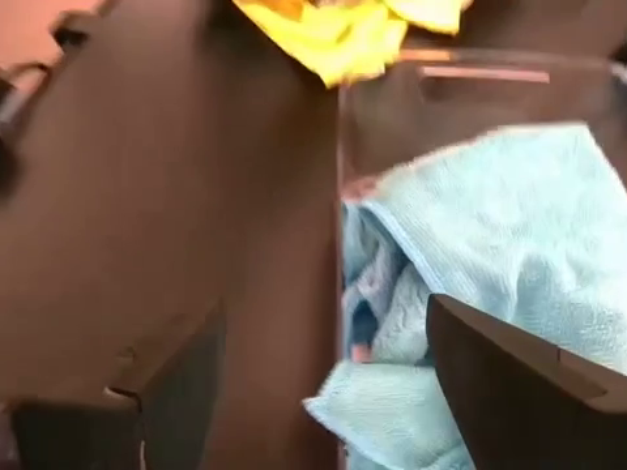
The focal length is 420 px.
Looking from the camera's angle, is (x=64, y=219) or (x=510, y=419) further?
(x=64, y=219)

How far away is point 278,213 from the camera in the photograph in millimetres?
305

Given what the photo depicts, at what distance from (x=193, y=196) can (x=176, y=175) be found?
0.023 meters

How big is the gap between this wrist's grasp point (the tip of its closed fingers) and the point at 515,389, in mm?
47

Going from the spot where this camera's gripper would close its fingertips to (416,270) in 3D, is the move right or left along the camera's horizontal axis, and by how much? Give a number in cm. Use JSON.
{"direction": "right", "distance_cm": 3.8}

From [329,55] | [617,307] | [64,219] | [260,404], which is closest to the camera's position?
[617,307]

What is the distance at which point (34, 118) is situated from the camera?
1.071ft

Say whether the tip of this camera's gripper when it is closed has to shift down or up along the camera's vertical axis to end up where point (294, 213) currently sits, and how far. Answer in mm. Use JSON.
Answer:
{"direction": "up", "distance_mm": 35}

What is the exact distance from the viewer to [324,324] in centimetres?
27.1

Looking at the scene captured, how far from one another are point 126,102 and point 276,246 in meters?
0.179

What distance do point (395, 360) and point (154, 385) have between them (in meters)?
0.134

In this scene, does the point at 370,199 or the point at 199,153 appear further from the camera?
the point at 199,153

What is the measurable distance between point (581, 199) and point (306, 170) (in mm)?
182

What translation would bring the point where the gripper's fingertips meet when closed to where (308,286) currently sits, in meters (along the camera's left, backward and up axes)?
(0.008, -0.172, -0.015)

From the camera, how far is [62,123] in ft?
1.068

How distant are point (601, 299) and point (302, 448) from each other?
16.7 centimetres

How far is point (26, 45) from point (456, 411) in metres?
0.447

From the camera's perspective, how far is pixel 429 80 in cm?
37.4

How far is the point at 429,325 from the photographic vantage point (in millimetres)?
108

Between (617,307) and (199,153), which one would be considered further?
(199,153)

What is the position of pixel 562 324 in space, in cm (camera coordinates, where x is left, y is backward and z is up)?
(-9.7, -17.0, -3.5)

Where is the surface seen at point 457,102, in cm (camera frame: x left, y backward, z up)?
(-12.1, -36.5, 11.2)

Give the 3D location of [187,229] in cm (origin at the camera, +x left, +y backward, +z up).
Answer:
(8.9, -29.3, 0.4)

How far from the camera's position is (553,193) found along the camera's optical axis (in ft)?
0.637

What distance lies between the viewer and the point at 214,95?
349 mm

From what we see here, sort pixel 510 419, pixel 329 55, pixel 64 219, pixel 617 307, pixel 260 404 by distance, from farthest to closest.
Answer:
pixel 329 55 → pixel 64 219 → pixel 260 404 → pixel 617 307 → pixel 510 419

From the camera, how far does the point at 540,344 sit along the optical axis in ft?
0.263
